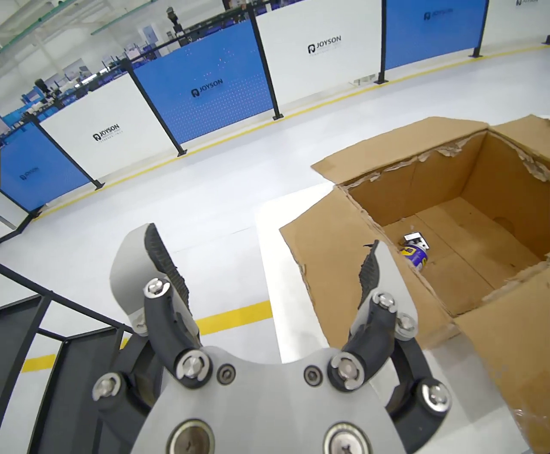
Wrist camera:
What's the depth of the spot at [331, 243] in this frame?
~29.3 cm
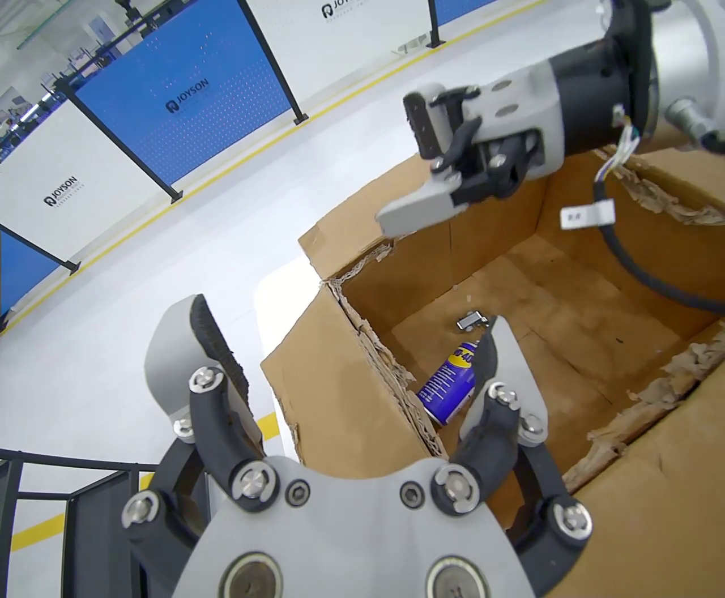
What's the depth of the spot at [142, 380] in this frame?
~149.6 cm
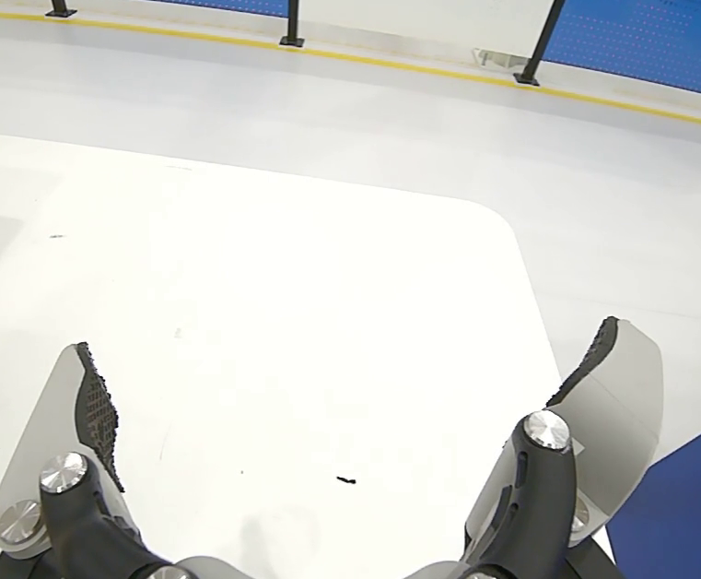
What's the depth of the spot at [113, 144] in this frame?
~165.2 cm
